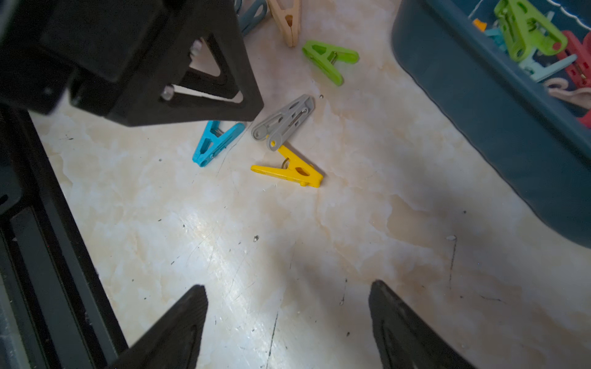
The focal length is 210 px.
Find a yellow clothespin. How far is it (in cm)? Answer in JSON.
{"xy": [300, 172], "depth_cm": 16.5}
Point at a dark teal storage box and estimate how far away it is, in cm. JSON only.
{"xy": [526, 133], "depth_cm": 12.0}
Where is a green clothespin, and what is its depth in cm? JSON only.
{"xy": [323, 53], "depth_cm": 18.8}
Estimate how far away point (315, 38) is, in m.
0.196
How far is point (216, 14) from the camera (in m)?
0.081
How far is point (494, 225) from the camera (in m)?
0.153
